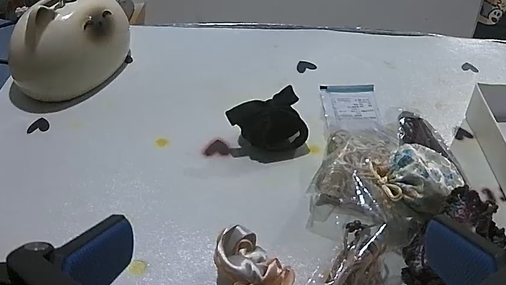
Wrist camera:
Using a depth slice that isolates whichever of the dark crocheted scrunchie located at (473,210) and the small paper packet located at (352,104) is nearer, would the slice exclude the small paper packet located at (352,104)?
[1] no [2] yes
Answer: 2
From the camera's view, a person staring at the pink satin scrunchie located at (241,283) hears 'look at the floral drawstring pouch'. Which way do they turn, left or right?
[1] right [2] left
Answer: 1
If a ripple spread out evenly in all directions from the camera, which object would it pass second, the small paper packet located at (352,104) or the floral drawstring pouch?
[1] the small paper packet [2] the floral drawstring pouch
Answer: 1
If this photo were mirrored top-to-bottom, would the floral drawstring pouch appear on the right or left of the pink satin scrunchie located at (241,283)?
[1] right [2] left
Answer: 1
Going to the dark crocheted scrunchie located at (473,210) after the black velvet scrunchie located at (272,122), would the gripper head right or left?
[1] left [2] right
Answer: 2
